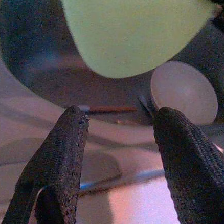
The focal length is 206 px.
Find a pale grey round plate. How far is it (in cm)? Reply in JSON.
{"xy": [184, 93], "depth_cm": 51.5}
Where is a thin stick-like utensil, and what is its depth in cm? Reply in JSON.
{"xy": [109, 109], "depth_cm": 41.9}
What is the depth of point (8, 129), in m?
0.120
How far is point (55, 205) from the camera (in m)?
0.059
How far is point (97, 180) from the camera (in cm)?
11.2
